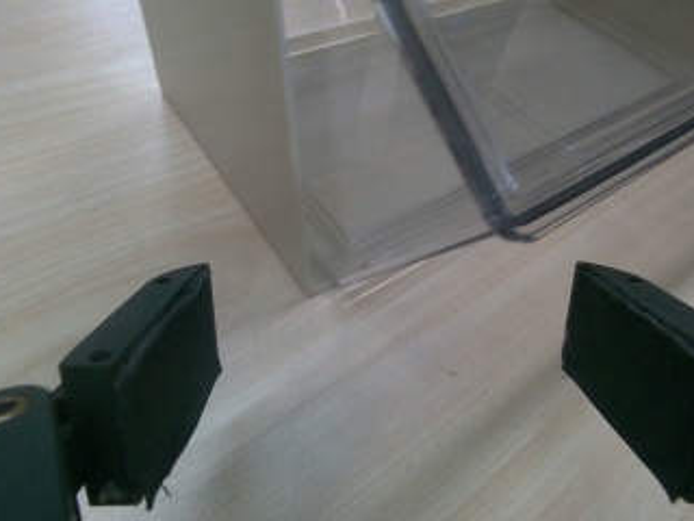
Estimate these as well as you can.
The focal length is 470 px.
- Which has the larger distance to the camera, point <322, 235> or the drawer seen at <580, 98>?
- the drawer seen at <580, 98>
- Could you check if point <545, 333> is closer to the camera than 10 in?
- yes
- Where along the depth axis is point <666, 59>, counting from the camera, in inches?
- about 10.6 in
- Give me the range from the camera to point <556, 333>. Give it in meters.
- about 0.159 m
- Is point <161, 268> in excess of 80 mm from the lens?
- yes
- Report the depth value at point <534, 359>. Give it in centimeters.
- about 15.2 cm
